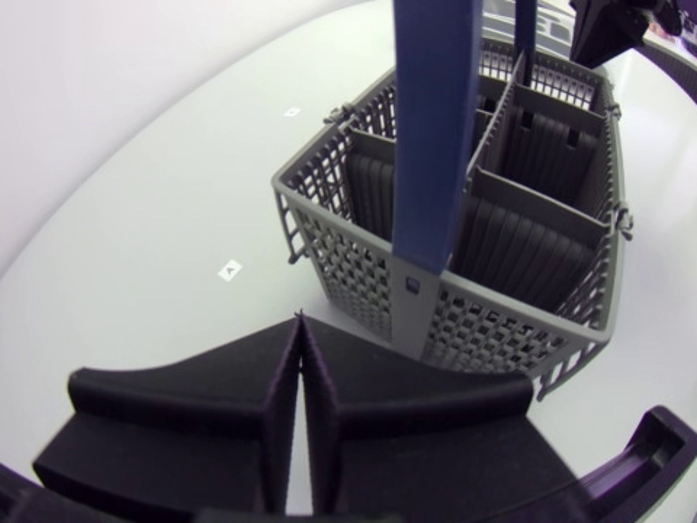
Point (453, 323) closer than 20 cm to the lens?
Yes
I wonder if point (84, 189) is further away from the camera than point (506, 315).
Yes
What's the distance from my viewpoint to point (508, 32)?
~40.8 cm
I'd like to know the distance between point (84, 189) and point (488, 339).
~55.0 cm
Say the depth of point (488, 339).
~13.1 cm
